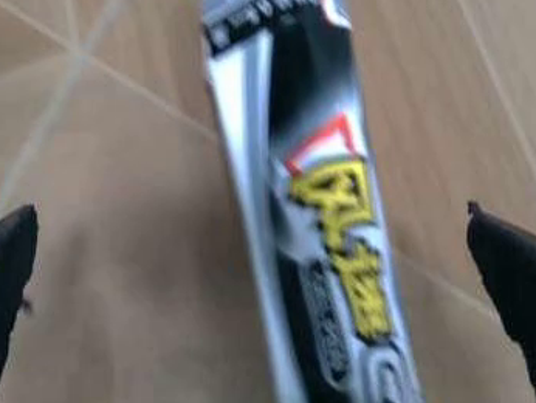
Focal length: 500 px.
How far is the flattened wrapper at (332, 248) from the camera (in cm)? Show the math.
True size ≈ 3.6 cm
Opposite edges: (252, 264), (387, 238)
Size in the image = √((387 − 252)² + (264 − 238)²) = 137 px
Distance = focal length × true size ÷ size in the image = 500 × 3.6 ÷ 137 = 13.1 cm
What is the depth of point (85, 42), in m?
0.193
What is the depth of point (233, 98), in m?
0.149
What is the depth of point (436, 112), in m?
0.176
